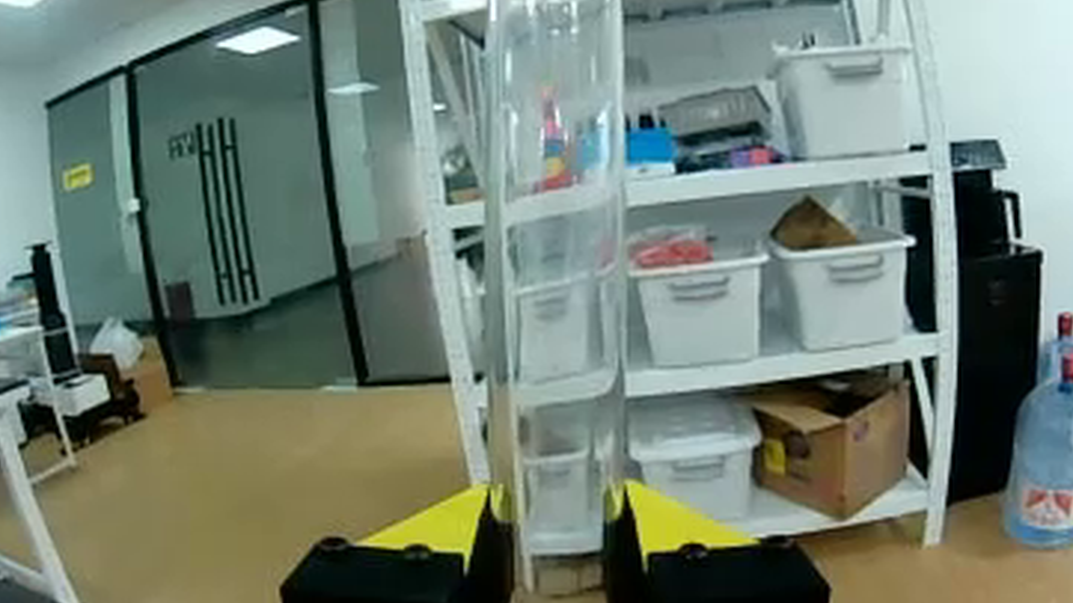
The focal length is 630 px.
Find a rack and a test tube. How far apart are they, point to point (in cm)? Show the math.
Rack: at (860, 7), depth ≈ 159.6 cm
Test tube: at (554, 22), depth ≈ 9.2 cm
Offset in the image plane ≈ 108.9 cm
Depth offset = 159.6 - 9.2 = 150.4 cm
Distance = sqrt(offset in the image plane^2 + depth offset^2) = sqrt(108.9^2 + 150.4^2) = 185.7 cm
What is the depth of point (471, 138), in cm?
175.3
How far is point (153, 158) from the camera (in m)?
3.455
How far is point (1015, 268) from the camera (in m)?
1.348
